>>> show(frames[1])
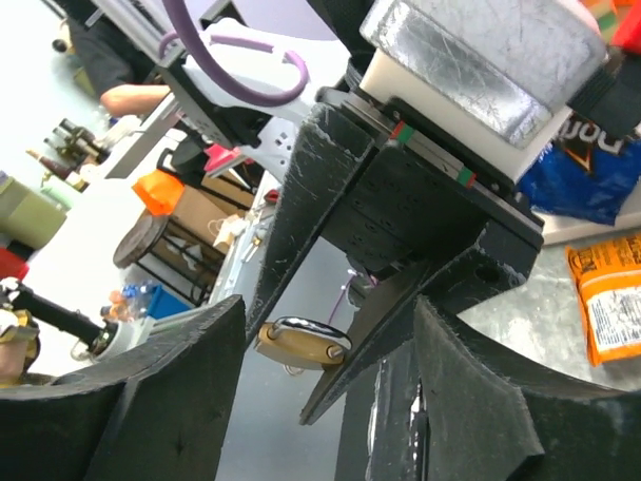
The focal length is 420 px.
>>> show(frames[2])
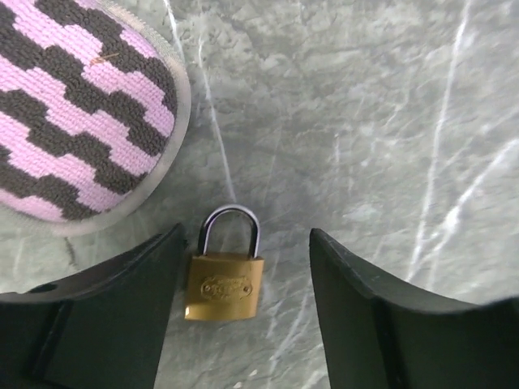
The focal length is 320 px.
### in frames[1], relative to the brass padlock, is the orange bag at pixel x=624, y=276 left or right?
right

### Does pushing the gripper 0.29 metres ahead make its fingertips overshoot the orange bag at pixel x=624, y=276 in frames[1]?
yes

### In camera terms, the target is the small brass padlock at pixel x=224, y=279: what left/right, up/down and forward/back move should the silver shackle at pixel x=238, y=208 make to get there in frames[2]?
left: 0.007 metres, then down: 0.034 metres, then back: 0.009 metres

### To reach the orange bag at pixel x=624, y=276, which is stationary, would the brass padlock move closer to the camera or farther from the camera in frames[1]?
farther

